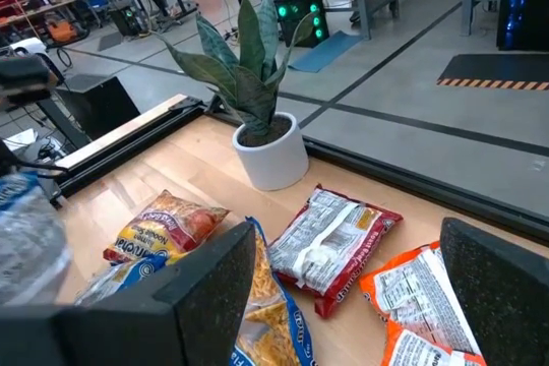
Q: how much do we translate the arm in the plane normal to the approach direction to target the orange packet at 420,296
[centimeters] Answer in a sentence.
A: For a straight-on approach to the orange packet at 420,296, shift the end effector 7.2 centimetres to the right and 12.0 centimetres down.
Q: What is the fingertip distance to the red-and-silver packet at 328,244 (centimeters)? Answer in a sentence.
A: The straight-line distance between the gripper tips and the red-and-silver packet at 328,244 is 23.3 centimetres.
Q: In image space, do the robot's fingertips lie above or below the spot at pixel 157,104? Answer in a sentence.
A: In the image, the robot's fingertips are below the spot at pixel 157,104.
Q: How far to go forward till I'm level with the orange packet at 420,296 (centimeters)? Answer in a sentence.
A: The forward distance from the fingertips along the gripper's pointing direction to the orange packet at 420,296 is 11.6 centimetres.
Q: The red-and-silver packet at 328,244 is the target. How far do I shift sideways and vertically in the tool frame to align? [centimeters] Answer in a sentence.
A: The sideways and vertical offset from the gripper's axis to the red-and-silver packet at 328,244 is 0.2 centimetres to the right and 12.3 centimetres down.
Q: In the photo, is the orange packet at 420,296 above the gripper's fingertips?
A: No.
